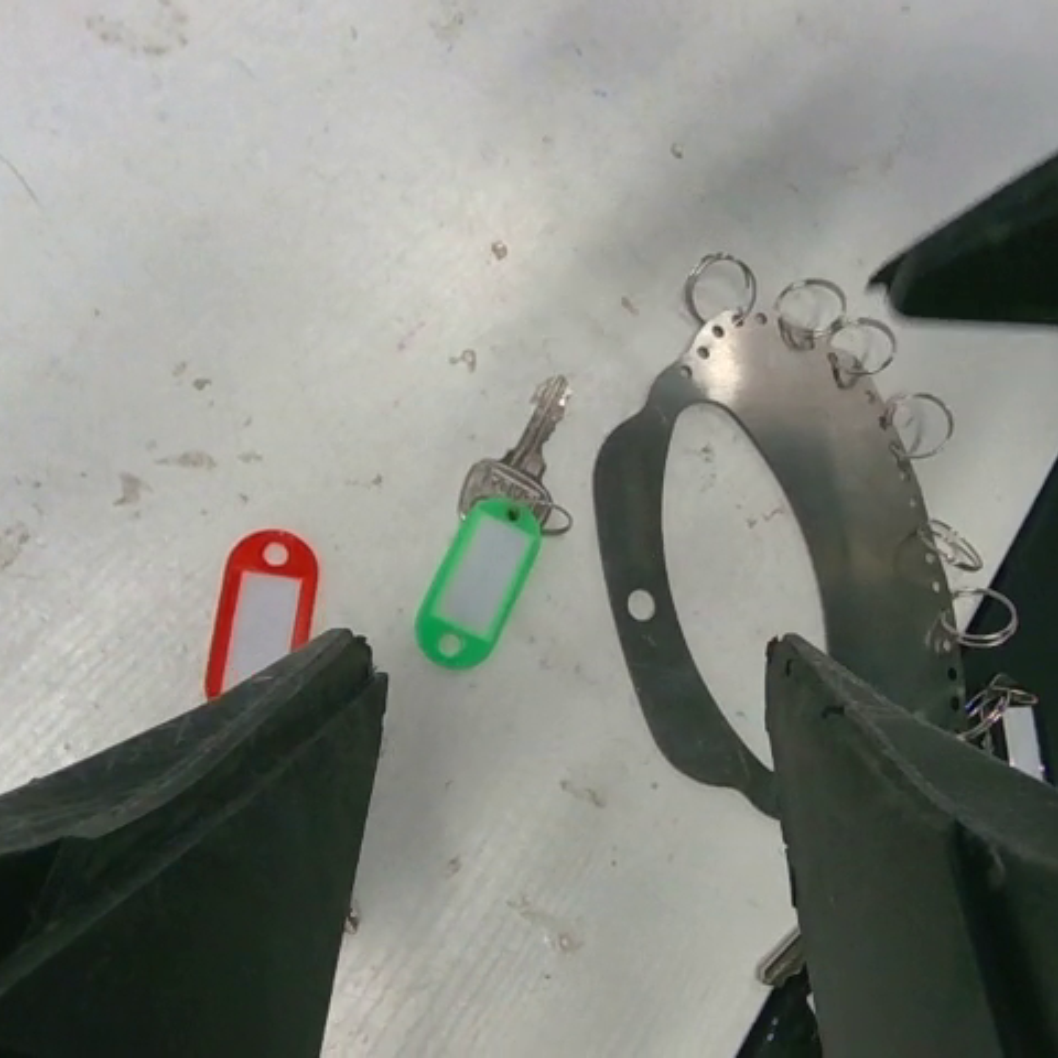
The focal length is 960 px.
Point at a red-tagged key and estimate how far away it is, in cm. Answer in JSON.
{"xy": [270, 578], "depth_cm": 23.8}
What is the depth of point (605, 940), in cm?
25.0
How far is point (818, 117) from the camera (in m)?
0.344
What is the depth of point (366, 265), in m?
0.267
